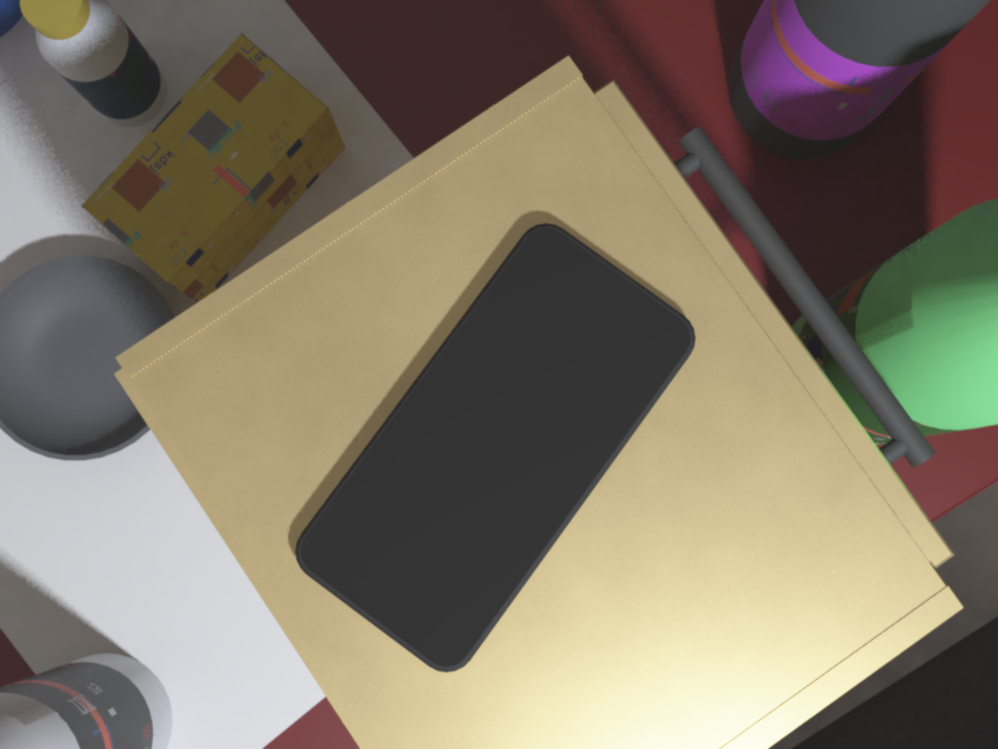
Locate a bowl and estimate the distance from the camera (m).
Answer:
(73, 355), 0.716 m

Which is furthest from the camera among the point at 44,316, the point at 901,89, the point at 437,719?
the point at 44,316

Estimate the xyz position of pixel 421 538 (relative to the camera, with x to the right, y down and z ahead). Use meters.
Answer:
(-0.026, 0.055, 0.415)

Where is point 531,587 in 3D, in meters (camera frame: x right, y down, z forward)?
(0.011, 0.072, 0.422)

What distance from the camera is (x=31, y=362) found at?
71.4cm

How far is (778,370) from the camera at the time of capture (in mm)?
430

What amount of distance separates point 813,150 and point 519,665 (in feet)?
1.350

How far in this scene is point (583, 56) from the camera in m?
0.741

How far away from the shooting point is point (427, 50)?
741 mm

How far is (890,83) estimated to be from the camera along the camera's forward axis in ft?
1.988

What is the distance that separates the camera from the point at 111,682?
63.7cm

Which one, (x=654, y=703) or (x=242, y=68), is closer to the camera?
(x=654, y=703)

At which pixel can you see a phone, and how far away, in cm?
(495, 447), 41.9 cm

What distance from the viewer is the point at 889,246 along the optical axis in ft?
2.391

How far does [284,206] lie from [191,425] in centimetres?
31.3

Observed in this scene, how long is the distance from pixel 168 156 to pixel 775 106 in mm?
326

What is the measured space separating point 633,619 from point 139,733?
328 mm

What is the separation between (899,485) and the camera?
43.7 cm

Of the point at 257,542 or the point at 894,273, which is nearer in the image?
the point at 257,542
